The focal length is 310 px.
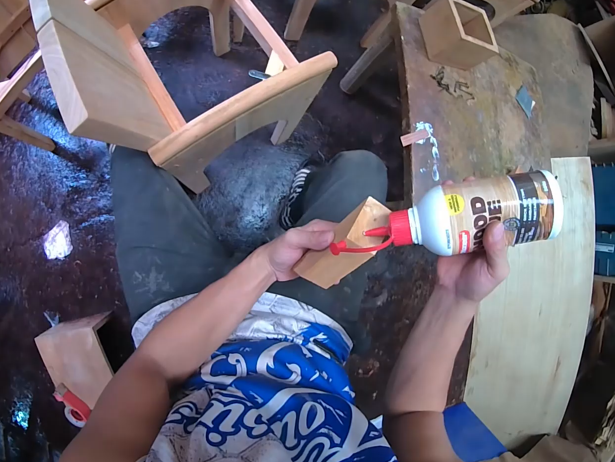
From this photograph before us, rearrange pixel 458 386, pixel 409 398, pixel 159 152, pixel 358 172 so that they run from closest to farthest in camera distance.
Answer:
pixel 409 398
pixel 159 152
pixel 358 172
pixel 458 386

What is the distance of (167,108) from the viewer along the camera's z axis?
1.902 ft

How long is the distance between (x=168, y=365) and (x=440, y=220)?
0.359 metres

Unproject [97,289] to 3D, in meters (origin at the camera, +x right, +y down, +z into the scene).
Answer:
(-0.797, 0.220, 0.940)

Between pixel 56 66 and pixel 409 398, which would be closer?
pixel 56 66

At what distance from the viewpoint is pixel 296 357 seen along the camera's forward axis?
0.404 meters

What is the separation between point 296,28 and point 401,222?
1.052 m

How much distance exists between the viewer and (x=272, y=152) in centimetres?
106.5

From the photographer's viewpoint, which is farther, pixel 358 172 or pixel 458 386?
pixel 458 386

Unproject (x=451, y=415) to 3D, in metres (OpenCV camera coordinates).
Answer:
(0.794, 0.991, 1.291)

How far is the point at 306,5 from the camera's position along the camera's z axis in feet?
2.748

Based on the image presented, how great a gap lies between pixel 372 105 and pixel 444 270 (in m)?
1.033

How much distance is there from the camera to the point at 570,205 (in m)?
1.006

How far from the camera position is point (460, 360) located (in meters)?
1.330

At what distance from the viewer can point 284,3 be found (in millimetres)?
1072

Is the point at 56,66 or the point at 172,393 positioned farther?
the point at 172,393

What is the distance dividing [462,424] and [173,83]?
205.5 cm

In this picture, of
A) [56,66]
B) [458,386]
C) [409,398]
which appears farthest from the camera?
[458,386]

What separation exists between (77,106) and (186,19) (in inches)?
42.18

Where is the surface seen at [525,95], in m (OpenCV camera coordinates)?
(0.710, -0.439, 0.725)

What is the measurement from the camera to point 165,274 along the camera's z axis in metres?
0.451

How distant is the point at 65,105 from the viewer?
23.6 centimetres

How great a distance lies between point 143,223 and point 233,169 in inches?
24.48
